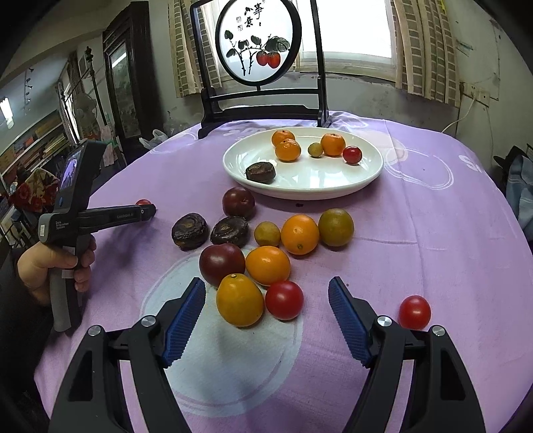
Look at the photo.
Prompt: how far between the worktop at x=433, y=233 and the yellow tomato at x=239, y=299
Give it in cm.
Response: 22.7cm

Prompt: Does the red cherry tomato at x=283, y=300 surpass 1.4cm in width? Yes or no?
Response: yes

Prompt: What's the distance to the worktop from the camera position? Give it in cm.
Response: 18.7cm

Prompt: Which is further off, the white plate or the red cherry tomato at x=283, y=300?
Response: the white plate

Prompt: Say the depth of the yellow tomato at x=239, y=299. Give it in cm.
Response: 13.4cm

